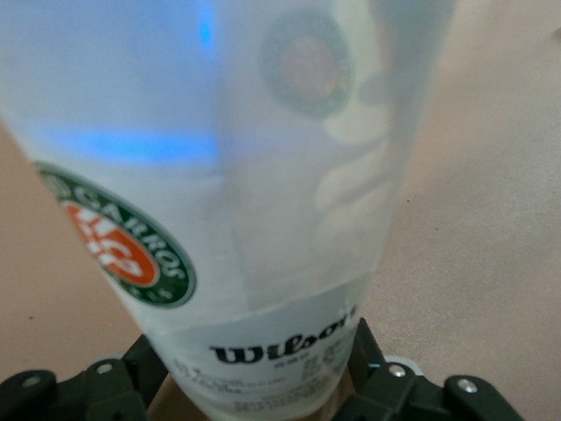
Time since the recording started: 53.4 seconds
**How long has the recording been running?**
53.4 seconds

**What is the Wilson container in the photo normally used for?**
Holding tennis balls

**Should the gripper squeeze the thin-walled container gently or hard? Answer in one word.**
Gently

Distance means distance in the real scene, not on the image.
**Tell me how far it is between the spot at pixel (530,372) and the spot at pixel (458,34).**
~0.443 m

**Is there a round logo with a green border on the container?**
Yes, there is a round logo with a green border on it.

